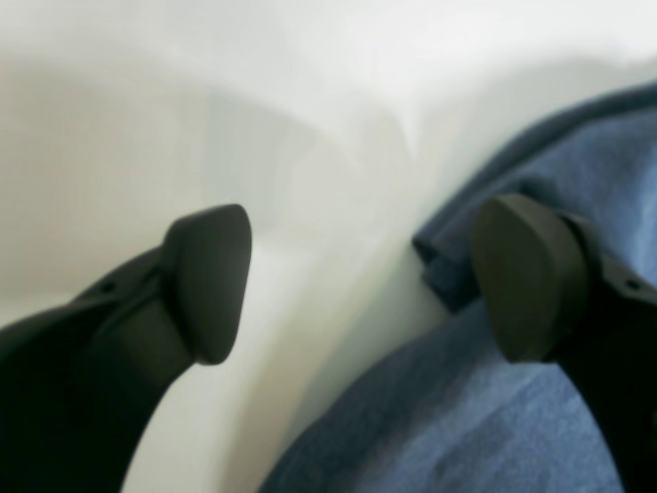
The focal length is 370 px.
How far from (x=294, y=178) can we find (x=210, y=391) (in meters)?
0.083

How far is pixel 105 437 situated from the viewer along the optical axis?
0.068 metres

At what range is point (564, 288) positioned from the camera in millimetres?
66

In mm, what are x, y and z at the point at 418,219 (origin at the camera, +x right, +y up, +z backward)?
(38, 11, -154)

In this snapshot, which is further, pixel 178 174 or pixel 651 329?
pixel 178 174

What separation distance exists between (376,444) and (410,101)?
0.425 ft

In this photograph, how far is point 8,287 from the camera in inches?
5.03

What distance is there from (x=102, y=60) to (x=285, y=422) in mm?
140

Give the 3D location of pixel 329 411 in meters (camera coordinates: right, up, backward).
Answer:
(0.001, -0.063, -0.142)

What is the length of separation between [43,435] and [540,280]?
0.285ft

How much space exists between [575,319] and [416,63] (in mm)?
123

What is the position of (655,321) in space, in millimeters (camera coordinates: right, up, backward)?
(55, -13, -55)

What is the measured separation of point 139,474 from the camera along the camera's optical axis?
137 millimetres

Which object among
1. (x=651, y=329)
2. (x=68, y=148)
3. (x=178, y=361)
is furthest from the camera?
(x=68, y=148)

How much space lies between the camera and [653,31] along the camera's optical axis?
177mm

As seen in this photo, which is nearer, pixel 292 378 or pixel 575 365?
pixel 575 365

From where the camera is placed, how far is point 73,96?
0.422ft

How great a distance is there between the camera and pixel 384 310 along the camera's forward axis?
0.499 feet

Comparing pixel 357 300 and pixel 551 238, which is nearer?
pixel 551 238

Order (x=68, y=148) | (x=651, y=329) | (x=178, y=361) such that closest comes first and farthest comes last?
(x=651, y=329) → (x=178, y=361) → (x=68, y=148)

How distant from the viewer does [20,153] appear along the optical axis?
0.127m

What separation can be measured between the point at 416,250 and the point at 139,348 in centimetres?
10.9

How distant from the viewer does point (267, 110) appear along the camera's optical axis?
140mm
